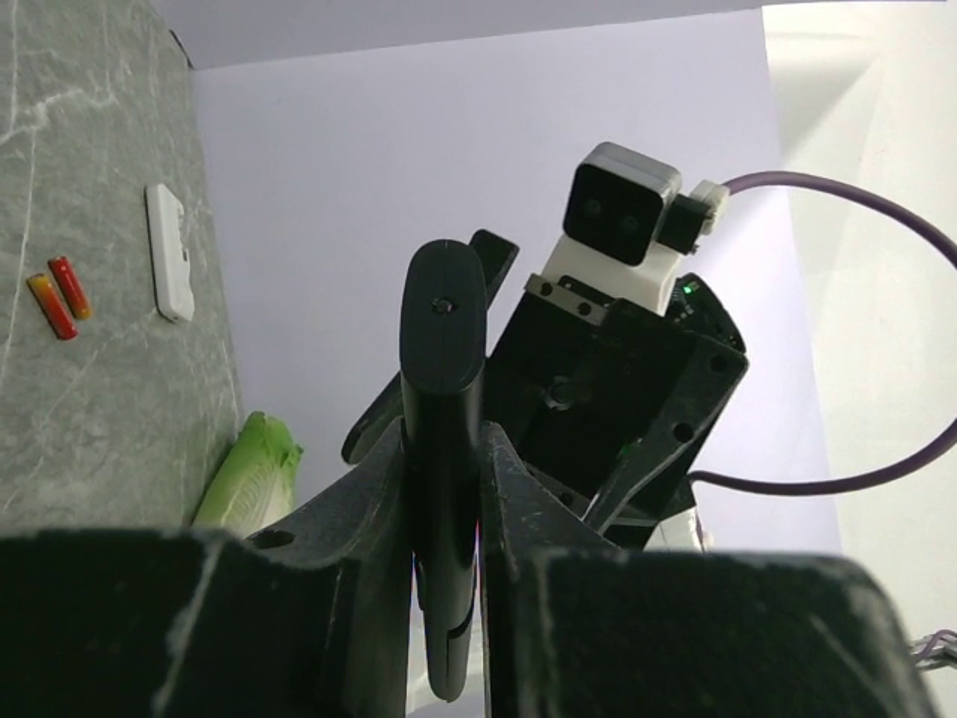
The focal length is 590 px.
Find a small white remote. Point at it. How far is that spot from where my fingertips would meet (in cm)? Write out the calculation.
Where the fingertips would meet: pixel (453, 432), depth ~ 14.9 cm
Small white remote: pixel (171, 258), depth ~ 54.9 cm
Ahead = object depth - fingertip depth = 54.9 - 14.9 = 40.0 cm
Right of the fingertips ~ -28.2 cm
Down from the fingertips ~ -11.7 cm
Distance = sqrt(ahead**2 + right**2 + down**2) = sqrt(40.0**2 + (-28.2)**2 + (-11.7)**2) = 50.3 cm
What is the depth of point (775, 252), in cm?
91.6
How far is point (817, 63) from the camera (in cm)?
103.2
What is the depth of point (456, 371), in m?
0.09
